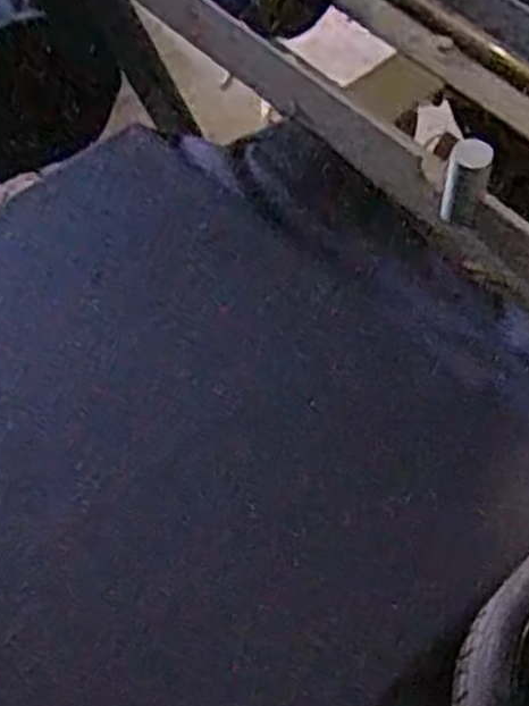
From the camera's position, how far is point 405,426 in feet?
1.905

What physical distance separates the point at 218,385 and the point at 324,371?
72 millimetres

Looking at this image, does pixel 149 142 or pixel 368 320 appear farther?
pixel 149 142

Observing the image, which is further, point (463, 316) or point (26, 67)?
point (26, 67)

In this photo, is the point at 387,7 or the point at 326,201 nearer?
the point at 326,201

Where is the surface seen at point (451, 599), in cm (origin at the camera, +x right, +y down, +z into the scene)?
(12.1, 15.9, 54.2)

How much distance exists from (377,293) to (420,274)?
0.105 ft

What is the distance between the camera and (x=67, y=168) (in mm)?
665

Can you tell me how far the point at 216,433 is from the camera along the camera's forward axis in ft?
1.950

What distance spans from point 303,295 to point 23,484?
22.6cm

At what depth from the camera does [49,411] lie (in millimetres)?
573

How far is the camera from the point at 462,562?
547 mm

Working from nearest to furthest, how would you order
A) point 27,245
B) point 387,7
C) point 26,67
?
point 27,245 < point 387,7 < point 26,67

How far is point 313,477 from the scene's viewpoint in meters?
0.582

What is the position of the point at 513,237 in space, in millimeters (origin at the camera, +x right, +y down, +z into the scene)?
(161, -73, 577)

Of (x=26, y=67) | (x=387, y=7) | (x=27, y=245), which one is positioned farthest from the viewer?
(x=26, y=67)

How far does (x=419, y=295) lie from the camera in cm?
60.0

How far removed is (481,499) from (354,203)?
22.9 cm

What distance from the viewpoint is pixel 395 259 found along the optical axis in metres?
0.618

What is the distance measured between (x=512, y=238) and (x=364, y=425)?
15.3 cm

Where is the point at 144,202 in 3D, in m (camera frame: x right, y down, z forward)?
(-0.082, -0.101, 0.653)

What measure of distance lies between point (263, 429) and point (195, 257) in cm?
13.3

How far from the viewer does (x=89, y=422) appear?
0.580 meters
